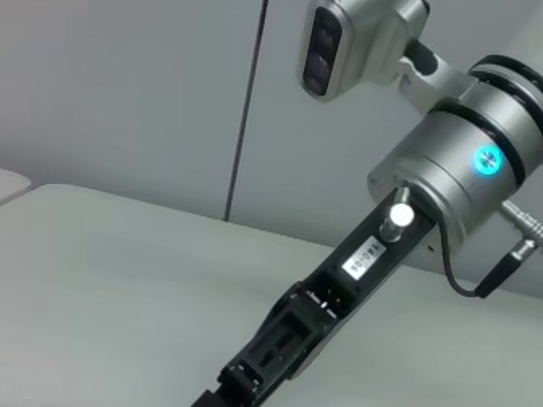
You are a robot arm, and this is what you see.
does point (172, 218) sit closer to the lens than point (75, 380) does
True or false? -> False
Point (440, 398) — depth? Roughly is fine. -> About 592 mm
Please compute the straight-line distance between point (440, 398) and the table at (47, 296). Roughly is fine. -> About 255 mm
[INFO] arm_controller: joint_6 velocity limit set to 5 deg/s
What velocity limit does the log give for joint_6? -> 5 deg/s
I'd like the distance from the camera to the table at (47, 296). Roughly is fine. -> About 627 mm
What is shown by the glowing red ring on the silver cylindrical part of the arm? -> The glowing ring is cyan-blue, not red
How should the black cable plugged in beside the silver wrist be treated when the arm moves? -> Keep it slack and avoid snagging it
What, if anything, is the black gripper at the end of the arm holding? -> Nothing that can be seen
